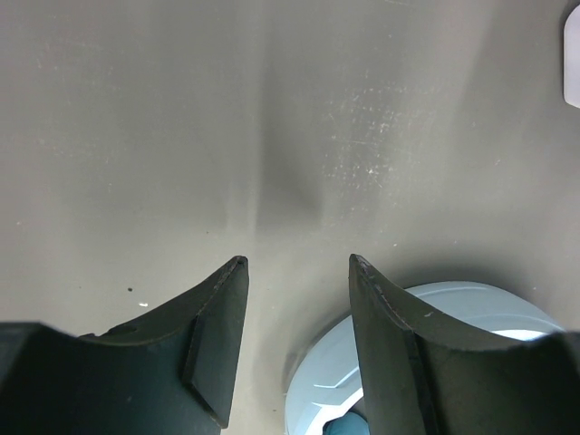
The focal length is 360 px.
Prompt: Which lies at the greater depth: the point at (227, 327) or the point at (331, 215)?
Response: point at (331, 215)

Prompt: How much is the distance from the point at (227, 327) to the point at (301, 365), in millimetres? Number only.
Response: 114

Prompt: how far between the point at (384, 95) and the point at (304, 31)
[millimetres] Number only.
Response: 40

Prompt: what depth is the point at (384, 95) at
[millimetres] Number only.
Response: 141

Prompt: The point at (301, 365) is it farther from camera than the point at (162, 36)? Yes or no?
Response: yes

Prompt: Which one's further back, the point at (450, 120) or the point at (304, 31)?
Response: point at (450, 120)

